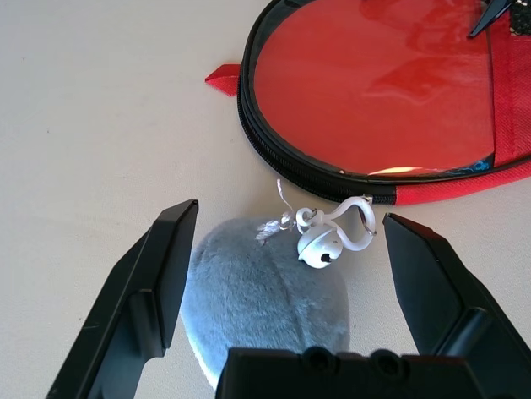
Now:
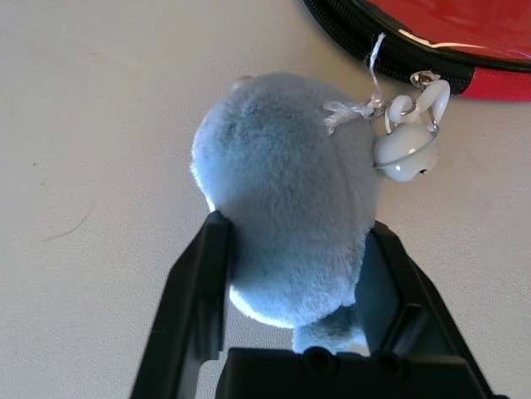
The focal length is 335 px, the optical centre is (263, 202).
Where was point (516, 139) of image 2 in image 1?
[466, 231]
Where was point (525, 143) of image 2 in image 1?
[474, 233]
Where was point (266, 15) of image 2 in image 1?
[250, 173]
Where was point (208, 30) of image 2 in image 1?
[209, 191]
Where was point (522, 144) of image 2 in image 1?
[472, 234]
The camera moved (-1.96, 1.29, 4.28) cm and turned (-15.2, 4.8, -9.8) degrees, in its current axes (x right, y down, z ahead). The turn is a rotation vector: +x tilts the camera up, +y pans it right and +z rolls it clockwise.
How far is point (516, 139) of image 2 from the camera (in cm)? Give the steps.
In image 1: (466, 231)
Lens distortion: small
With the camera's turn undone = (466, 231) rotated by (15.2, -4.8, 9.8) degrees = (429, 173)
Parallax in x = 429 - 516 = -87 px
Pixels from centre = 429 - 263 = 166 px
Depth = (focal length * move right - pixels from centre * move ahead) / parallax = (335 * (-1.96) - 166 * 4.28) / (-87) = (-656.6 - 710.48) / (-87) = -1367.08 / (-87) = 15.7 cm
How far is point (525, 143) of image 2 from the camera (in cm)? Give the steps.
In image 1: (474, 233)
Lens distortion: small
With the camera's turn undone = (474, 233) rotated by (15.2, -4.8, 9.8) degrees = (436, 176)
Parallax in x = 436 - 525 = -89 px
Pixels from centre = 436 - 263 = 173 px
Depth = (focal length * move right - pixels from centre * move ahead) / parallax = (335 * (-1.96) - 173 * 4.28) / (-89) = (-656.6 - 740.44) / (-89) = -1397.04 / (-89) = 15.7 cm
